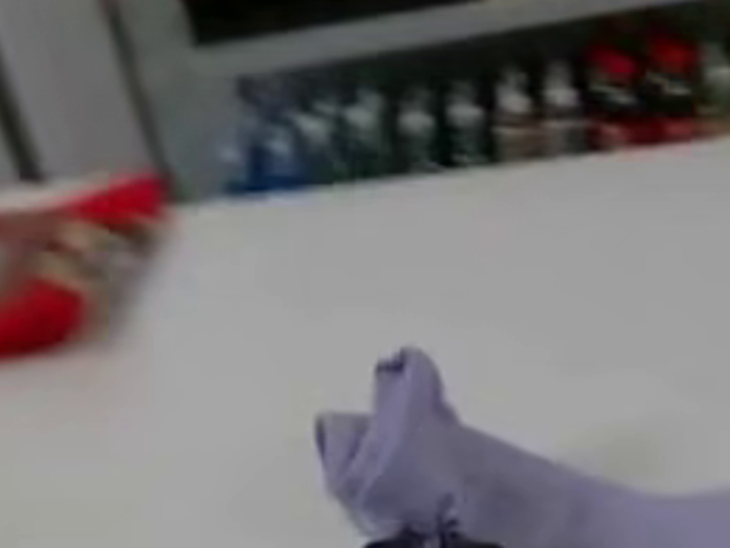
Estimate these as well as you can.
The camera is separated from pixel column 580, row 146 by 1331 millimeters.
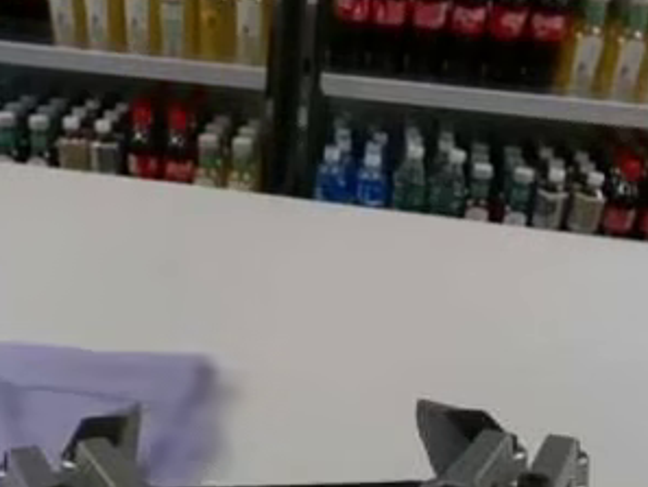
The camera is separated from pixel column 149, row 230 by 556 millimeters.
